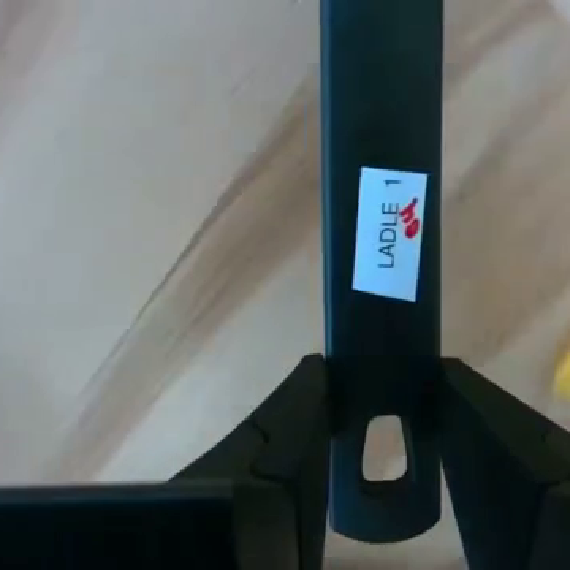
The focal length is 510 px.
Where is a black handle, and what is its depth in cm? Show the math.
Location: (380, 32)
Edge pixels: (325, 271), (439, 271)
Span in pixels = 439 - 325 = 114 px
Physical span: about 2.0 cm
Depth = focal length * physical span / span in pixels = 510 * 2.0 / 114 = 8.9 cm
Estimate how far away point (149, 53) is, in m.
0.106
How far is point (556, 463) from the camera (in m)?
0.063
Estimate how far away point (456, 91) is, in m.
0.115
